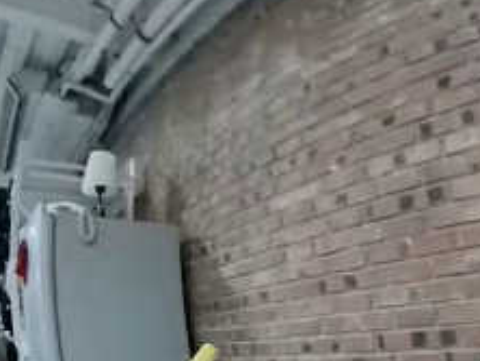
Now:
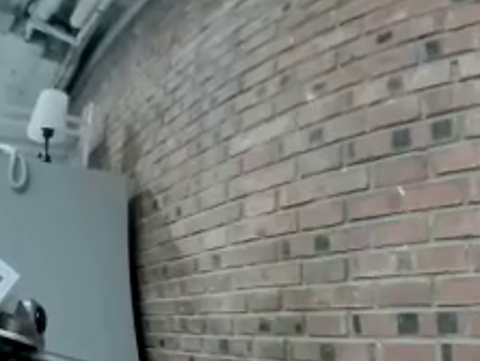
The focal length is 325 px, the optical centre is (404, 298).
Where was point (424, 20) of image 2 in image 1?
[418, 105]
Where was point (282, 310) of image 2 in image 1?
[320, 334]
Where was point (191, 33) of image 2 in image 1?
[223, 102]
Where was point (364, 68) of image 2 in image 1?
[374, 145]
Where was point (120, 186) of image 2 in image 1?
[172, 236]
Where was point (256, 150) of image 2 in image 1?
[292, 209]
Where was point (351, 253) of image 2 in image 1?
[373, 289]
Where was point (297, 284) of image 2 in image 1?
[332, 313]
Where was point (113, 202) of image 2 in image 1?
[167, 248]
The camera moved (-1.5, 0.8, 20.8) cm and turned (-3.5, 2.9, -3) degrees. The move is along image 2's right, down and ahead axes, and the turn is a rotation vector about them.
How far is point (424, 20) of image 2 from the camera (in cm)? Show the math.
In image 1: (418, 105)
Lens distortion: too large to triangulate
Estimated depth: about 52.7 cm
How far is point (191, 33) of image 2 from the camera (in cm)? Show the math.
In image 1: (223, 102)
Lens distortion: too large to triangulate
Estimated depth: about 80.7 cm
